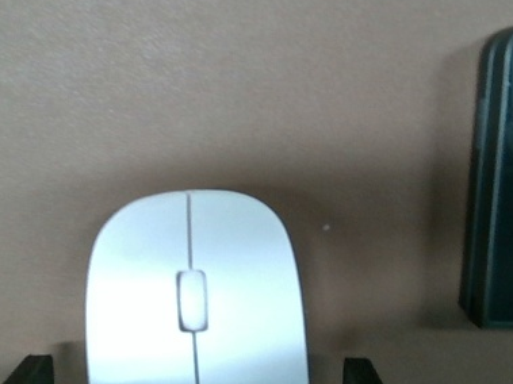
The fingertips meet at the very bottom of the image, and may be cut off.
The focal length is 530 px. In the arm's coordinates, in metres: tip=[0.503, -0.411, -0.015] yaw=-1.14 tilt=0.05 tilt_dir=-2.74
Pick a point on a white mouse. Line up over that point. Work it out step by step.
White mouse: at (198, 346)
Going straight down, the gripper lands at: (198, 373)
Gap right in the picture ≈ 0.002 m
Gap up in the picture ≈ 0.022 m
Picture right, in the arm's axes = (cos(yaw), sin(yaw)) = (cos(-1.14), sin(-1.14)) = (0.418, -0.909)
Picture up, in the arm's axes = (-sin(yaw), cos(yaw)) = (0.909, 0.418)
Move = gap right × picture right + gap up × picture up = 0.002 × (0.418, -0.909) + 0.022 × (0.909, 0.418) = (0.021, 0.007) m
Target = tip + move = (0.503, -0.411) + (0.021, 0.007) = (0.524, -0.404) m
Length of the move = √(0.021² + 0.007²) = 0.022 m
Lined up before moving (within 0.02 m)? 0.022 ≥ 0.02, so no
